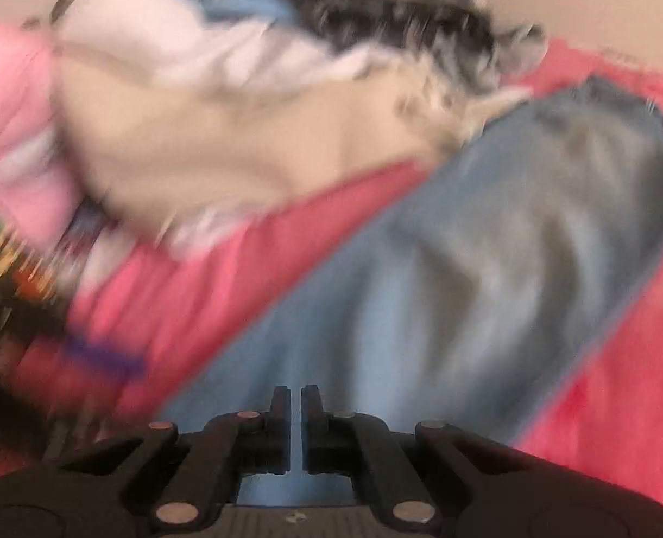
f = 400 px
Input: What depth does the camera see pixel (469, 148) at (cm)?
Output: 32.4 cm.
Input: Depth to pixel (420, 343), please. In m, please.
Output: 0.216 m.
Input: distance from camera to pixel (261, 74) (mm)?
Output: 306 mm.
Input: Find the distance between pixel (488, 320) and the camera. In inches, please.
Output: 8.7 in.
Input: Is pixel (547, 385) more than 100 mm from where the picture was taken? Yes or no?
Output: Yes.
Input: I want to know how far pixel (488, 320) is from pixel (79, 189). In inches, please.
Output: 16.1 in.
